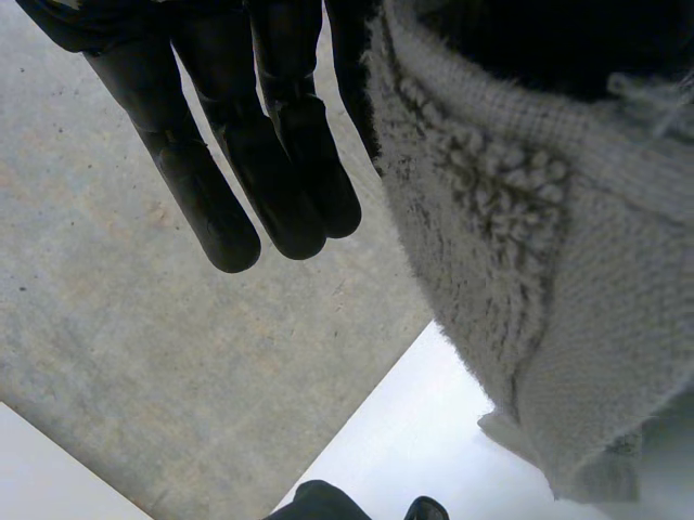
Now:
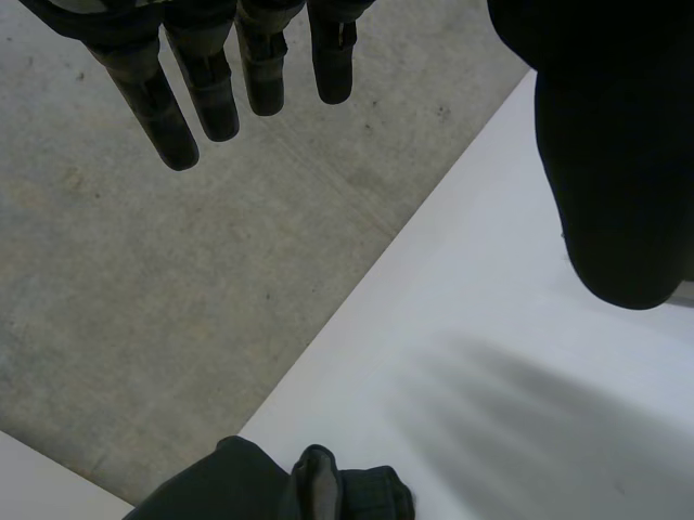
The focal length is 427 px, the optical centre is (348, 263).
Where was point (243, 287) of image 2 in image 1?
[311, 323]
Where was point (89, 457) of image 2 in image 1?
[152, 491]
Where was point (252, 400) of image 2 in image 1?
[315, 442]
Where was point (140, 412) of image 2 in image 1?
[204, 447]
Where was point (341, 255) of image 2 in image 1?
[410, 293]
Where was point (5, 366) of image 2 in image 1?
[83, 392]
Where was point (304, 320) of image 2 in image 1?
[371, 359]
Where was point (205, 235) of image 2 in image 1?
[277, 269]
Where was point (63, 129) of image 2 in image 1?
[152, 166]
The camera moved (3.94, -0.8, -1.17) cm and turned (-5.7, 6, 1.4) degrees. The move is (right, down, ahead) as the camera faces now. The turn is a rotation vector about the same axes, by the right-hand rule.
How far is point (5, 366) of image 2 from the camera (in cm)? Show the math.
Same point in image 1: (83, 392)
Lens distortion: small
Without the rotation = (83, 392) rotated by (5.7, -6, -1.4) degrees = (28, 362)
Shift in x = 28 - 5 = 23 px
Pixels from centre = 28 - 348 = -320 px
Depth = (focal length × move right - pixels from centre × move ahead) / shift = (427 × 3.94 - (-320) × (-1.17)) / 23 = (1682.38 - 374.4) / 23 = 1307.98 / 23 = 56.9 cm
